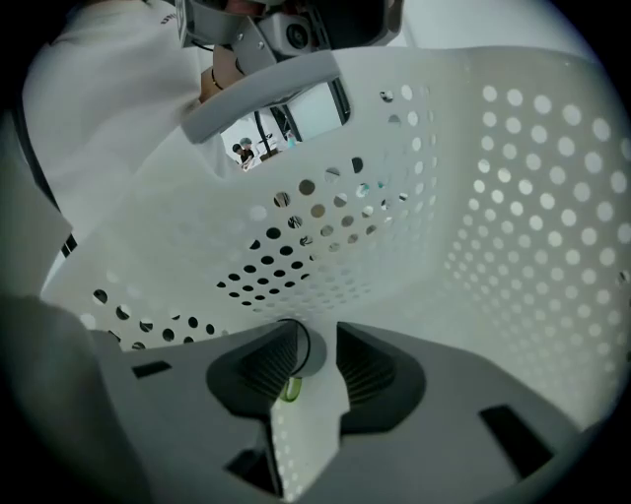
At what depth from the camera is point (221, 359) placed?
0.048 metres

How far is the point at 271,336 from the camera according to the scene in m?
0.078

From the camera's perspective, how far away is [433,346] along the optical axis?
0.056 meters
